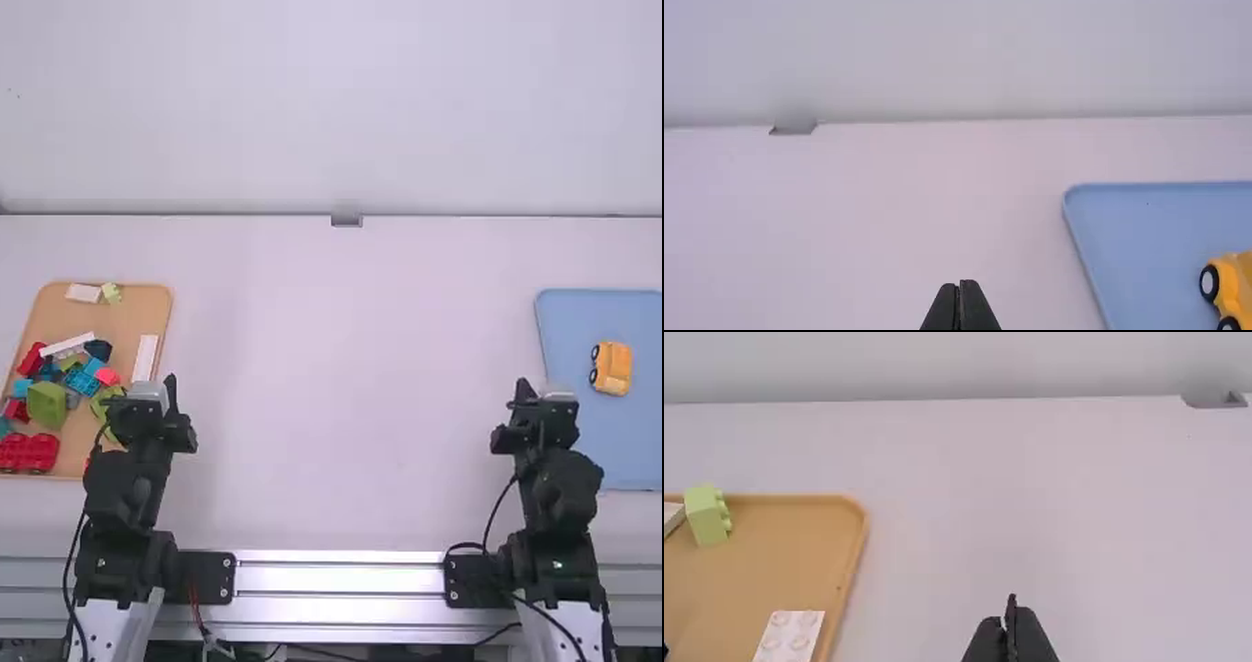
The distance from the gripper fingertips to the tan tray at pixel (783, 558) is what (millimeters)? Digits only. 310
